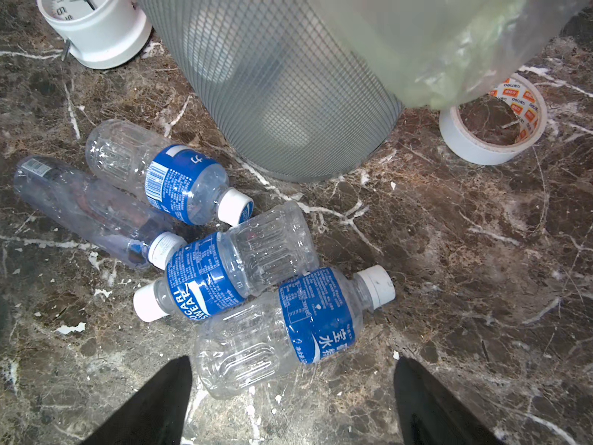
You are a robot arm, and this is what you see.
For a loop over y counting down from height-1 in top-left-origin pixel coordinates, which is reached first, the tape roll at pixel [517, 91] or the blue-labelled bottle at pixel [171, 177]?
The blue-labelled bottle.

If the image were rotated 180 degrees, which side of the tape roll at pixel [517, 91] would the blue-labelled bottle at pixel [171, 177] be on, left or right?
Right.

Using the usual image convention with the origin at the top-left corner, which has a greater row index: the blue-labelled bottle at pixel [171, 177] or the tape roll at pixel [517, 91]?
The blue-labelled bottle.

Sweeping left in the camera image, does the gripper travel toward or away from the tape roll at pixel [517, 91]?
Away from.

